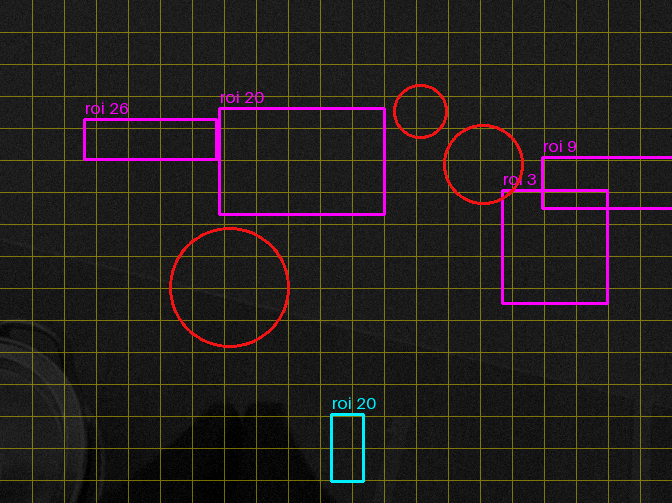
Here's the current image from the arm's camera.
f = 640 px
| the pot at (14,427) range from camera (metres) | 0.381 |
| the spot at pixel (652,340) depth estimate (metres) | 0.401 |
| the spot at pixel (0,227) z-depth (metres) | 0.537 |
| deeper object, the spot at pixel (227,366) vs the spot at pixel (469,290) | spot at pixel (227,366) |
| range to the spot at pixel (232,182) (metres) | 0.392 |
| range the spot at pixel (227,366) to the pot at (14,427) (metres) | 0.154 |
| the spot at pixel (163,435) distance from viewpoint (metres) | 0.453 |
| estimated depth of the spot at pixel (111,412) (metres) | 0.463 |
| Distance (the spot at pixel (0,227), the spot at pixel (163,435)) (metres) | 0.239 |
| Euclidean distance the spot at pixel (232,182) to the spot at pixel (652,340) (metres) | 0.277 |
